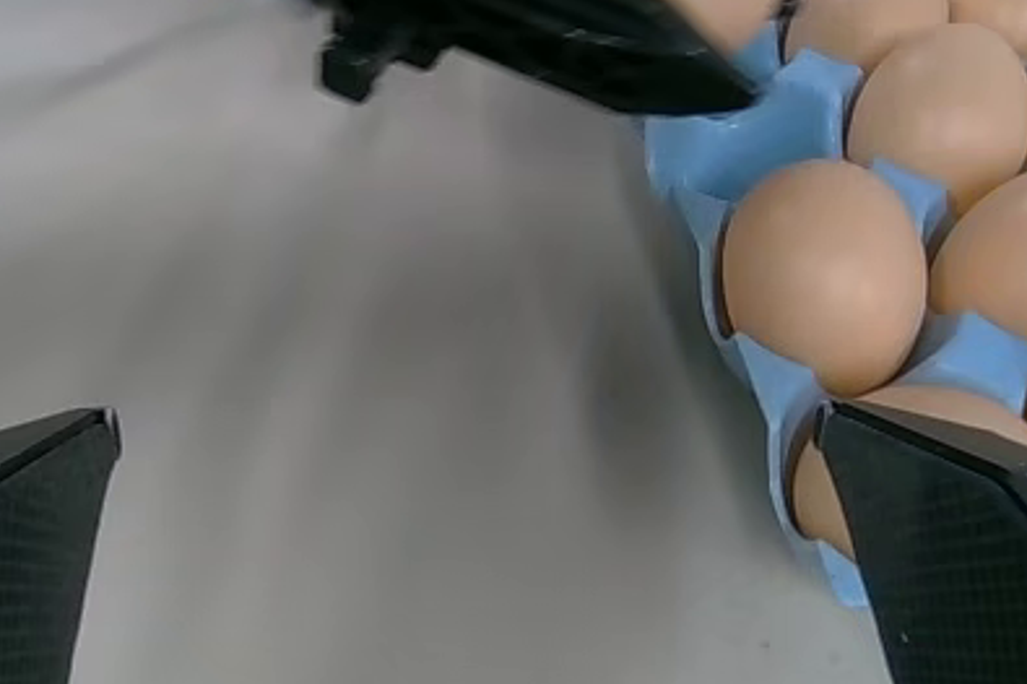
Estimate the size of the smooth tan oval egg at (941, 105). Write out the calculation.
Actual size ≈ 3.8 cm
Opposite edges: (875, 73), (1025, 146)
Size in pixels = √((1025 - 875)² + (146 - 73)²) = 167 px
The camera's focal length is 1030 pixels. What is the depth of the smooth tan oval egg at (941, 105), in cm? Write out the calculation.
Depth = focal length × actual size / size in pixels = 1030 × 3.8 / 167 = 23.4 cm
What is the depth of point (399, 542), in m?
0.210
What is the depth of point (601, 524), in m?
0.214
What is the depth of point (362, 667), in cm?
19.2
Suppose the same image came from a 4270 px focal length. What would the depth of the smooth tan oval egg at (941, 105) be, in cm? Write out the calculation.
Depth = focal length × actual size / size in pixels = 4270 × 3.8 / 167 = 97.2 cm
